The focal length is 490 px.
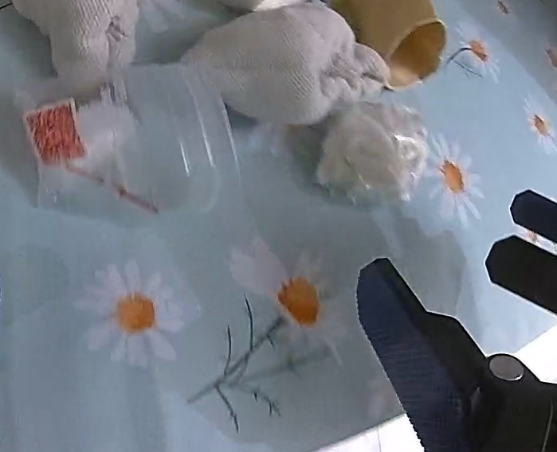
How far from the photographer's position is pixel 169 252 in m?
0.195

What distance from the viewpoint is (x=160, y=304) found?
187 mm

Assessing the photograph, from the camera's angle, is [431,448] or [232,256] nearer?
[431,448]

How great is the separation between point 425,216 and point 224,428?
0.168 metres

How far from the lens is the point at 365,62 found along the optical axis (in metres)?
0.229

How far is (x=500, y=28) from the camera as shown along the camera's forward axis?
445 mm

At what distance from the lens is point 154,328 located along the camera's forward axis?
0.184 meters

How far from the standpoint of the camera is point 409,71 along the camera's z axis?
311 mm

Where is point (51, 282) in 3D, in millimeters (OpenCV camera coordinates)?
(-81, 23, 166)

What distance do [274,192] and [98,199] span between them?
8.6cm

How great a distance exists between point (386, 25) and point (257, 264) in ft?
0.482

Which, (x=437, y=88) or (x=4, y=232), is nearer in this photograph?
(x=4, y=232)

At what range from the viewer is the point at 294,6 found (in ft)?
0.656

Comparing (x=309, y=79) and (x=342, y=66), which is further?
(x=342, y=66)

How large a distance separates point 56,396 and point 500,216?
0.302 m

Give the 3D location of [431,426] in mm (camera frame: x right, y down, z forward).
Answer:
(31, 40, 88)

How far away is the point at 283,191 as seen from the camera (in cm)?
23.4
